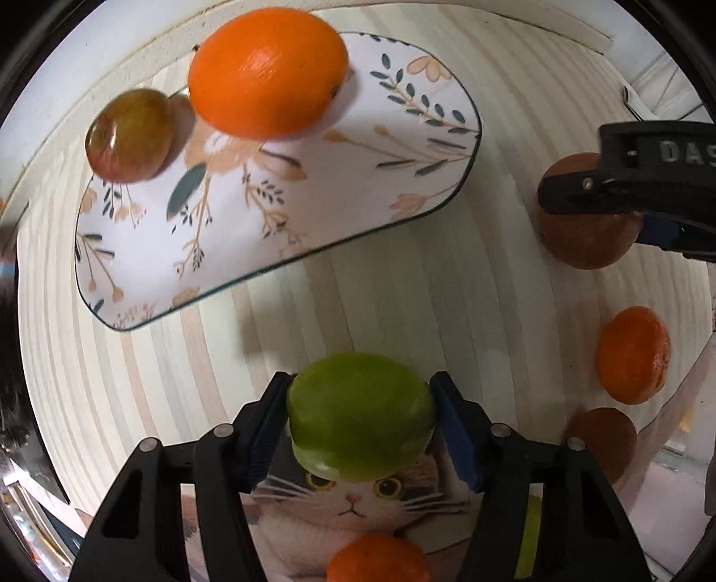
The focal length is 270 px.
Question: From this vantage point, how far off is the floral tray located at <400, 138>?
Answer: 5.2 in

